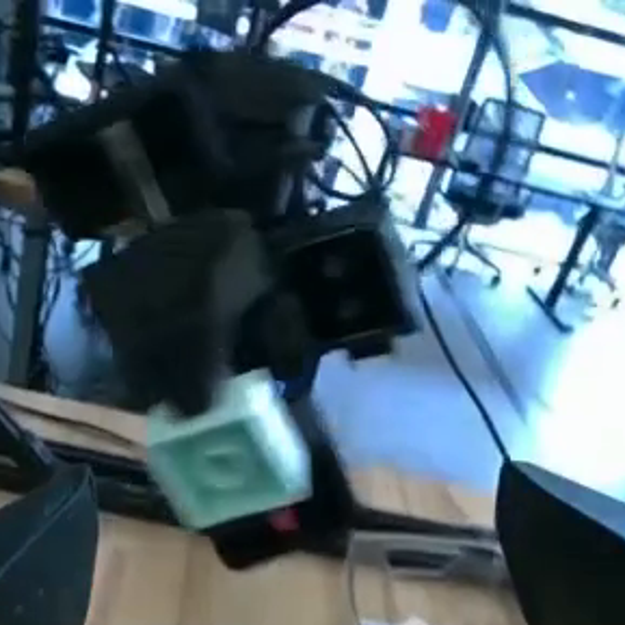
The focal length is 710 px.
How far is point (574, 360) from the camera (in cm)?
416.8
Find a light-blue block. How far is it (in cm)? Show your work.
Position in the image: (230, 455)
Endpoints: (156, 481), (296, 428)
Size in the image = √((296 - 156)² + (481 - 428)²) = 150 px
Real size ≈ 3.8 cm
Distance = focal length · real size / size in the image = 710 · 3.8 / 150 = 18.0 cm
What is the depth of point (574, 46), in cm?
433.4
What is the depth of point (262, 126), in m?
0.290
